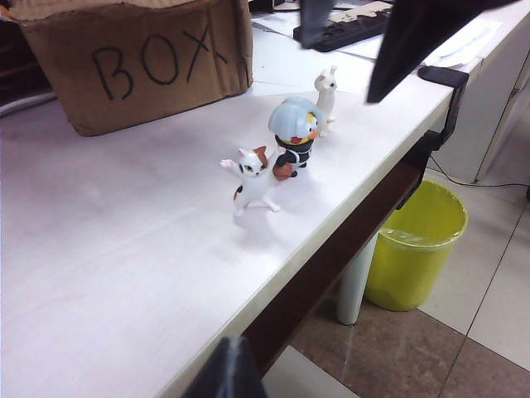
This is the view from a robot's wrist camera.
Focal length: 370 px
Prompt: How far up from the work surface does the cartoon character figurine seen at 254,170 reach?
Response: 52 millimeters

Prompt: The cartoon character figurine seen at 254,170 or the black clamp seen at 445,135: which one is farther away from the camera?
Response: the black clamp

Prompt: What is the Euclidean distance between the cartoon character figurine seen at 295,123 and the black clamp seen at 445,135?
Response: 280 millimeters

